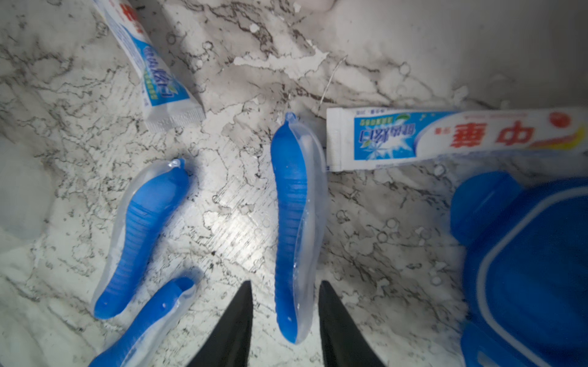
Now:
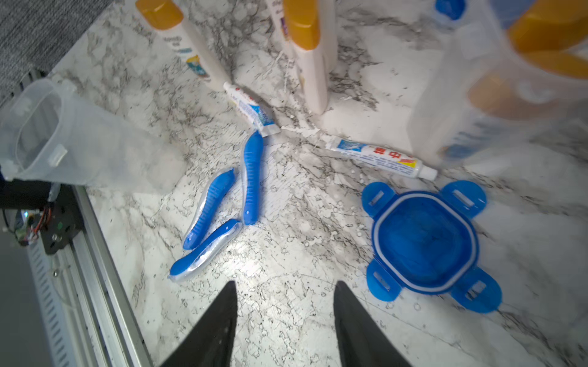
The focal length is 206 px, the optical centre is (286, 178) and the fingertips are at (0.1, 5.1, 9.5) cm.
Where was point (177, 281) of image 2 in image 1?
out of view
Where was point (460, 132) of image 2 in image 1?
out of view
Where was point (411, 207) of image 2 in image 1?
[559, 218]
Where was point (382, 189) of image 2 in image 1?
[493, 189]
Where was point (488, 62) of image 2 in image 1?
out of view
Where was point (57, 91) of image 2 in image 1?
out of view
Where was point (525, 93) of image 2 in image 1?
out of view
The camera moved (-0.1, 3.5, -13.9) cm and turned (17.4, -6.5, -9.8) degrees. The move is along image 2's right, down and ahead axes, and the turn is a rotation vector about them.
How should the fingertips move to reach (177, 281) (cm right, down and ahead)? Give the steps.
Match in image 1: out of view, so can't triangulate
Estimated depth ≈ 24.4 cm
Right of the camera ≈ -13.0 cm
Down from the camera ≈ 11.5 cm
From the fingertips = (right, down, depth) − fingertips = (-13.0, 11.5, 24.4) − (0.1, 5.1, 9.5) = (-13.1, 6.4, 14.9) cm
If I closed now, would that point be between the fingertips? no
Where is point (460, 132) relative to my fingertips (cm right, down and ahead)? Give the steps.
Match in image 1: out of view, so can't triangulate
Estimated depth ≈ 13.6 cm
Right of the camera ≈ 11.6 cm
Down from the camera ≈ -2.8 cm
From the fingertips = (right, down, depth) − fingertips = (11.6, -2.8, 13.6) − (0.1, 5.1, 9.5) = (11.5, -7.9, 4.1) cm
If I closed now, would that point be between the fingertips? no
